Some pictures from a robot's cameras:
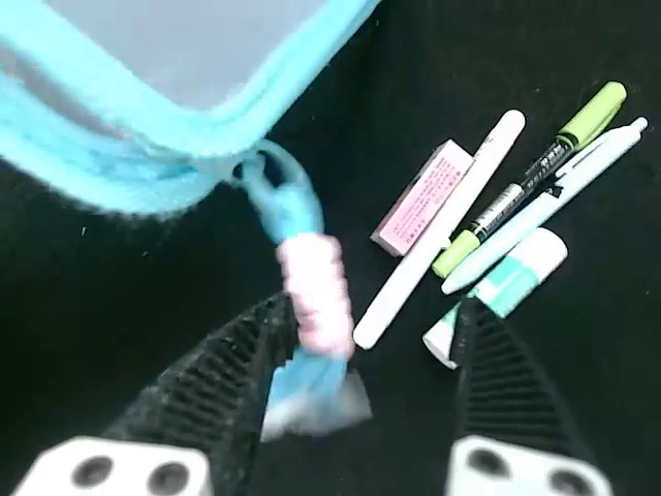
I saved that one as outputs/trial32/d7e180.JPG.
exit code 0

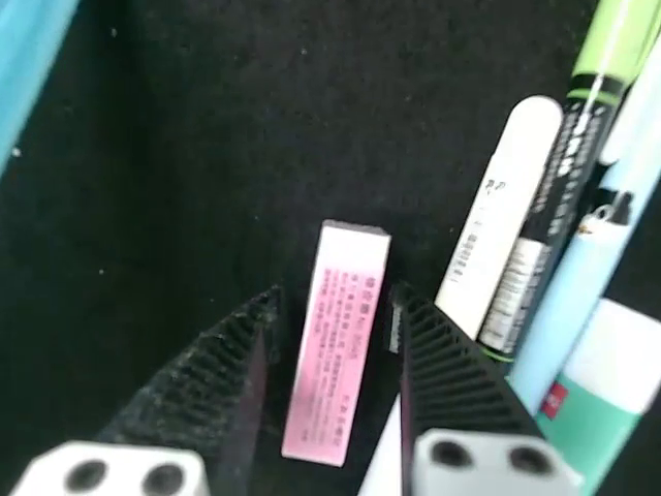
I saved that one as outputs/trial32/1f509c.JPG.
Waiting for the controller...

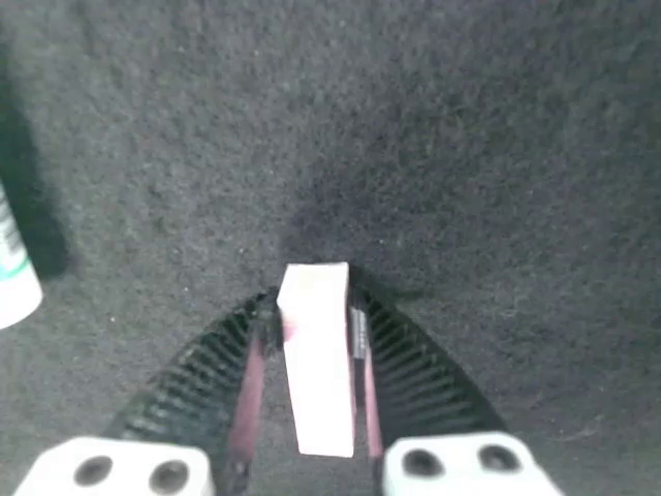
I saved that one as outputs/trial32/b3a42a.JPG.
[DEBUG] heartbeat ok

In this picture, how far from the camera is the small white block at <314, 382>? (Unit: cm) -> 13.3 centimeters
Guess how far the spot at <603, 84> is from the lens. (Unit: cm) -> 9.2 centimeters
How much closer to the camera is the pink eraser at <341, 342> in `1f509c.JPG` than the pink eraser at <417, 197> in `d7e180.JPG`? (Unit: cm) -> 11.1 centimeters
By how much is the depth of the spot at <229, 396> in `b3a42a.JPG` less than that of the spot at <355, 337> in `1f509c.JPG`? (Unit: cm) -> 2.1 centimeters
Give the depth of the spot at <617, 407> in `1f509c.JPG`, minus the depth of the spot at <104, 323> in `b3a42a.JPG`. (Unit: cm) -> -3.0 centimeters
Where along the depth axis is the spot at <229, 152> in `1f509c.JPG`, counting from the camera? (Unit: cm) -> 12.4 centimeters
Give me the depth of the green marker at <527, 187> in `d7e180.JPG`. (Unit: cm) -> 24.1 centimeters
